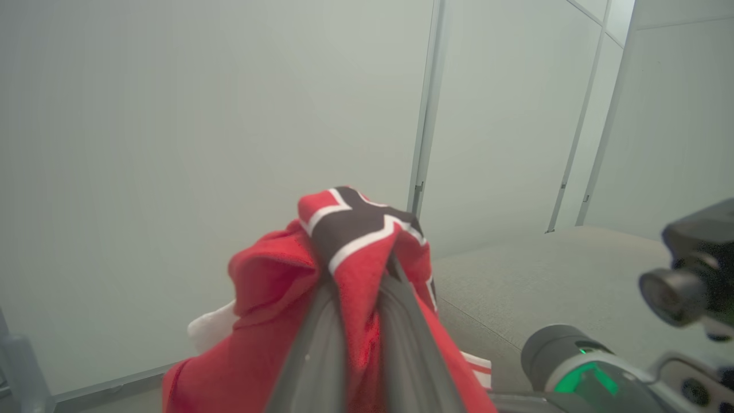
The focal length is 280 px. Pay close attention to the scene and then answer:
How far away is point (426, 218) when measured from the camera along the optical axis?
1.013 meters

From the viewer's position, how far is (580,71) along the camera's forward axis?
3.970 feet

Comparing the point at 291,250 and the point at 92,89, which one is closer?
the point at 291,250

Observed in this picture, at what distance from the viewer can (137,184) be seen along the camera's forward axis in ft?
1.703

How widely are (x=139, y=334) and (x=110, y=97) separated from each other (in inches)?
19.13

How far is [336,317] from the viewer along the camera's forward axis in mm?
64

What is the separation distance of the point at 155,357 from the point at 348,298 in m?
0.804

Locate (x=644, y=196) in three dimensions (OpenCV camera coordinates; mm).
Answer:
(1177, -96, 1143)

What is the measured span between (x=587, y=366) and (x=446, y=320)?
46.2 centimetres

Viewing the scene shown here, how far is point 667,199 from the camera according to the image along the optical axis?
1.076 metres

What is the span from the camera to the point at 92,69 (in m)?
0.437

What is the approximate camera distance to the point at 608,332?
17.37 inches

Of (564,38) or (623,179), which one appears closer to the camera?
(564,38)

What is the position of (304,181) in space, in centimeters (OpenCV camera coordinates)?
(-16.0, -9.5, 70.9)

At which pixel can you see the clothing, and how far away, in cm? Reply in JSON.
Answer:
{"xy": [355, 229], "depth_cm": 7.1}

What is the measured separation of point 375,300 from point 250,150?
63.4 cm

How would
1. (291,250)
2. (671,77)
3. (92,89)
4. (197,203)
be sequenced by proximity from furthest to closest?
(671,77), (197,203), (92,89), (291,250)

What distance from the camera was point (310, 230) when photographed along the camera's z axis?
0.243 feet
